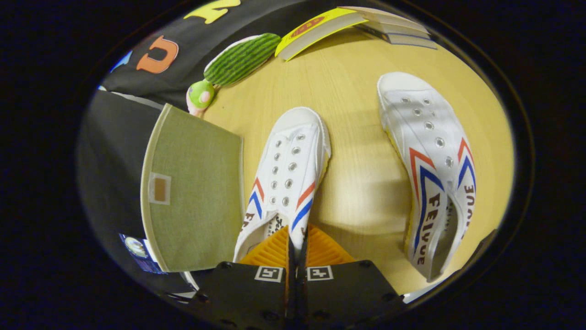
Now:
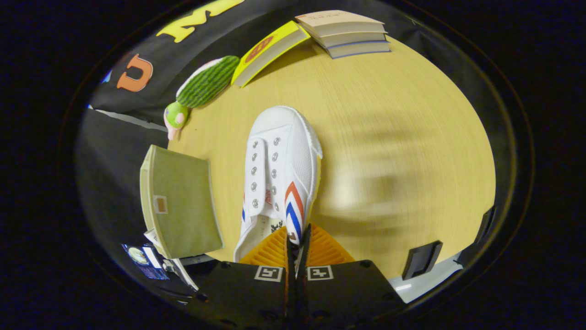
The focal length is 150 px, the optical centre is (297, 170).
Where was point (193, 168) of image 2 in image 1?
[220, 142]
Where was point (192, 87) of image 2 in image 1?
[225, 59]
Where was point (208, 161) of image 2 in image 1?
[241, 137]
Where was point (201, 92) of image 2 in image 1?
[235, 65]
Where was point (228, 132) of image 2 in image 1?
[272, 103]
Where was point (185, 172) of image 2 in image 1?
[207, 146]
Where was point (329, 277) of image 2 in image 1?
on the gripper
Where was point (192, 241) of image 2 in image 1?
[206, 249]
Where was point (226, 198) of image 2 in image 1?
hidden
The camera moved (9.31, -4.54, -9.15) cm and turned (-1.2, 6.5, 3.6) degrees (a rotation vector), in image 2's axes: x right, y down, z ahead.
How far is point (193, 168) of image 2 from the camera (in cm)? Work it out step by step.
Same point in image 1: (220, 142)
Lens distortion: too large to triangulate
Depth ~ 31.8 cm
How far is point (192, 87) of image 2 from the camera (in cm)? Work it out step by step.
Same point in image 1: (225, 59)
Lens distortion: too large to triangulate
Depth ~ 33.4 cm
